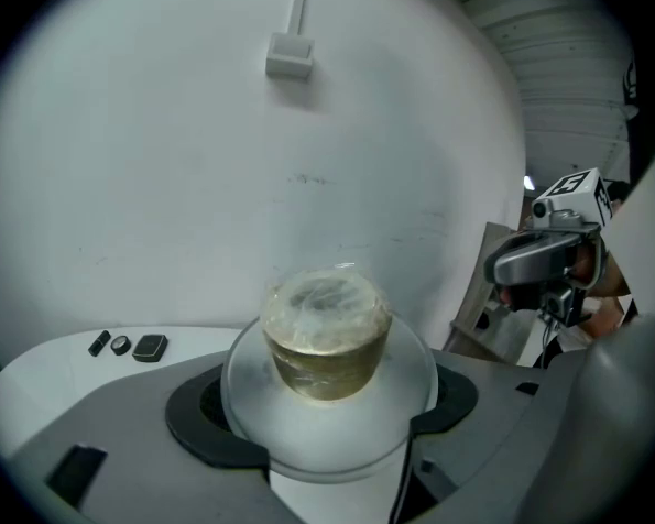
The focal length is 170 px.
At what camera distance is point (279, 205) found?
12.64 inches

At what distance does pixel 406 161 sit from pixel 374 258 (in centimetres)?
28.4

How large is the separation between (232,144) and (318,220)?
233 millimetres

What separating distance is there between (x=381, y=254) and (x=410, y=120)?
0.392 m

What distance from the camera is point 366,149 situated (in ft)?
1.124

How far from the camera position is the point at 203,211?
269 mm

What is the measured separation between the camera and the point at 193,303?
31.3cm

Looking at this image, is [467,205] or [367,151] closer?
[367,151]

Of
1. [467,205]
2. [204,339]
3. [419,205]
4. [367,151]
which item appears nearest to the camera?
[204,339]

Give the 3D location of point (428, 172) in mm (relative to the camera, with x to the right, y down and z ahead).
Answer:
(310, -274, 431)

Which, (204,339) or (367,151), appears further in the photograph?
(367,151)

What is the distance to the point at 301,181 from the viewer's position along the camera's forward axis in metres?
0.320

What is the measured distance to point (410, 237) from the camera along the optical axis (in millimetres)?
484

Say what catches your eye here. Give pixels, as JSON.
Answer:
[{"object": "small clear round container", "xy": [327, 335]}]

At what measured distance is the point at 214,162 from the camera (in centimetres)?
24.6

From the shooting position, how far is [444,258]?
1.967ft

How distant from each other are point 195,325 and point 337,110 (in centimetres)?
60.0

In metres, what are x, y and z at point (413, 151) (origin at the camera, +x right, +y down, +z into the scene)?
(0.241, -0.309, 0.388)
